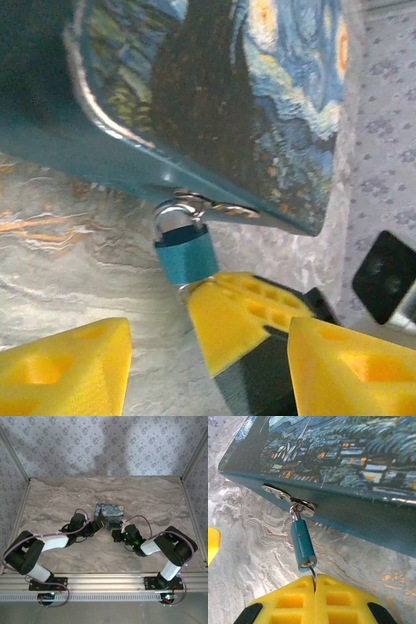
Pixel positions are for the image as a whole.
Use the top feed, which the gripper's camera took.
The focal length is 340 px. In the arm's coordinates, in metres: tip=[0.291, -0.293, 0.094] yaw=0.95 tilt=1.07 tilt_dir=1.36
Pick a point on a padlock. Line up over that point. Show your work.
Padlock: at (185, 251)
Where the gripper would land: (34, 285)
Offset right in the picture ≈ 0.035 m
Offset up in the picture ≈ 0.013 m
Picture right, in the arm's axes = (cos(yaw), sin(yaw)) = (cos(0.95), sin(0.95)) = (0.582, 0.813)
Picture up, in the arm's axes = (-sin(yaw), cos(yaw)) = (-0.813, 0.582)
Move = offset right · picture right + offset up · picture up = 0.035 · (0.582, 0.813) + 0.013 · (-0.813, 0.582) = (0.010, 0.036) m
Goal = tip + move = (0.291, -0.293) + (0.010, 0.036) = (0.301, -0.257) m
Distance to move = √(0.010² + 0.036²) = 0.037 m
Lined up to begin with (within 0.02 m)? 0.037 ≥ 0.02, so no
